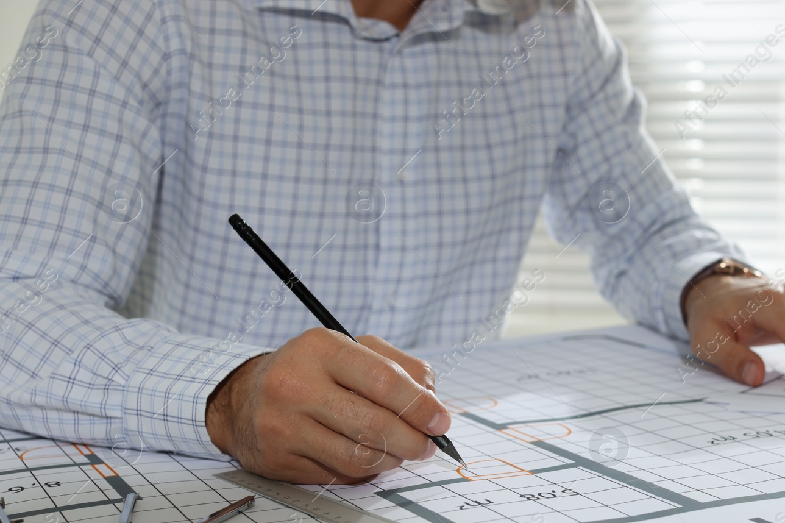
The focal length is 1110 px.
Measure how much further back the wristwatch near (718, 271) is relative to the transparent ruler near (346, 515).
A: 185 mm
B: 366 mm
B
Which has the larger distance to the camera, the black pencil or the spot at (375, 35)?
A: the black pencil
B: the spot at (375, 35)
B
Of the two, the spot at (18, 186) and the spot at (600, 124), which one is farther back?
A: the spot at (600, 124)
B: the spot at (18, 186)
A
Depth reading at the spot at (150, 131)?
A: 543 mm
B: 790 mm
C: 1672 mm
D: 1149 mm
B
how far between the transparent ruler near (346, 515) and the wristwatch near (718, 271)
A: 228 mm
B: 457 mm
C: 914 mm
B
